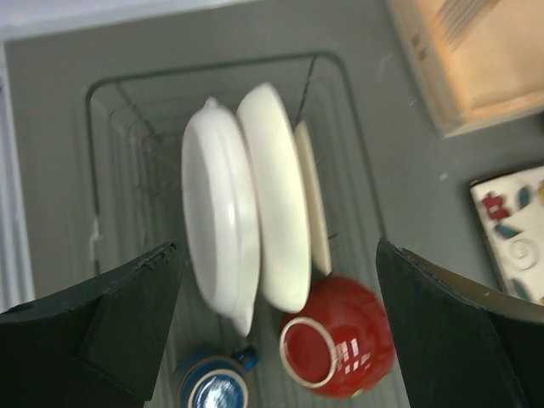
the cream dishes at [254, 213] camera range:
22.5 centimeters
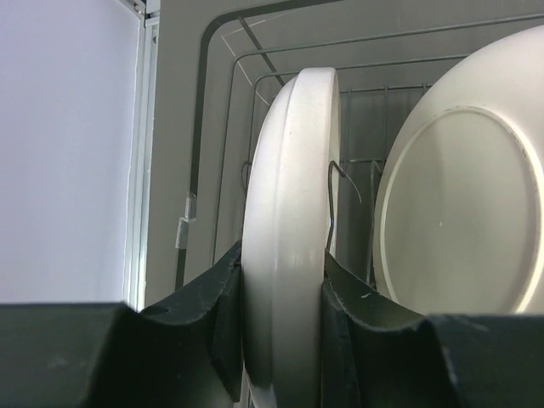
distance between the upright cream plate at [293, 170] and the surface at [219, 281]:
4.0 centimeters
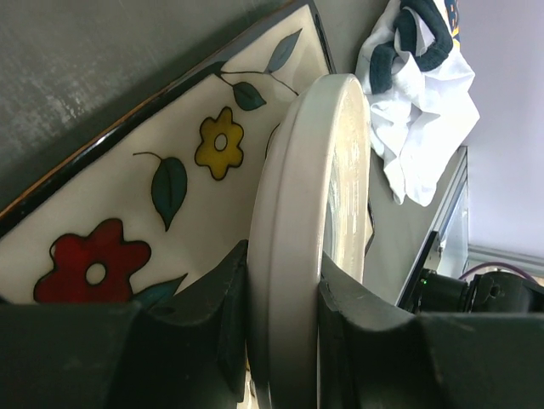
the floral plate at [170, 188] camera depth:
14.7 centimeters
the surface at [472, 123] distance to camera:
42.7 centimeters
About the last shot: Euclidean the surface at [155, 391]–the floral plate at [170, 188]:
11.2 centimeters
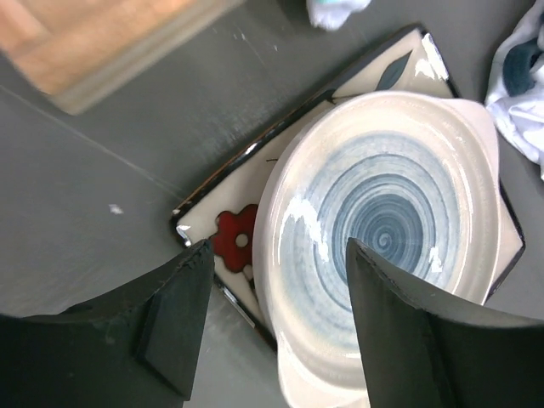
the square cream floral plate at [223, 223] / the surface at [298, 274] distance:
5.2 centimeters
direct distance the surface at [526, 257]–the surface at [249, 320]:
27.8 centimeters
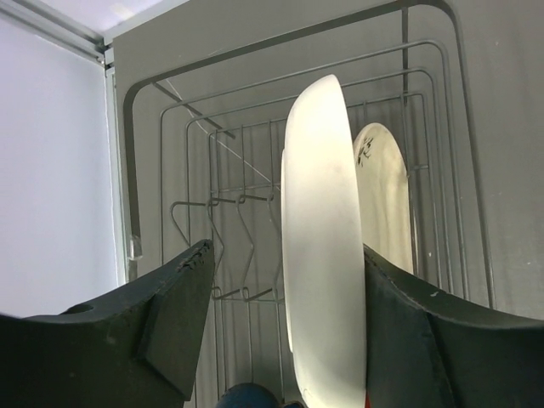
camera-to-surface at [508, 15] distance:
25.8 centimeters
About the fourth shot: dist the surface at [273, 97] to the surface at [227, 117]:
3.2 centimeters
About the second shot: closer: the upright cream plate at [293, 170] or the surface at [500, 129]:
the upright cream plate at [293, 170]
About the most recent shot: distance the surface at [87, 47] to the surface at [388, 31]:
42.9 centimeters
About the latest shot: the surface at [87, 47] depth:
48.3 centimeters
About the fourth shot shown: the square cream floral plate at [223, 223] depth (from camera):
18.5 centimeters
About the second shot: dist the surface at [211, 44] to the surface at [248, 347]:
35.5 centimeters
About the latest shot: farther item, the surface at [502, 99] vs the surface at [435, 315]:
the surface at [502, 99]
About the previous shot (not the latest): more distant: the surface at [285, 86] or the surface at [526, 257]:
the surface at [526, 257]
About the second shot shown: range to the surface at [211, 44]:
37.1 centimeters
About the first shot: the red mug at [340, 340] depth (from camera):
29.3 centimeters
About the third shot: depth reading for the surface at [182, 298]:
8.4 centimeters
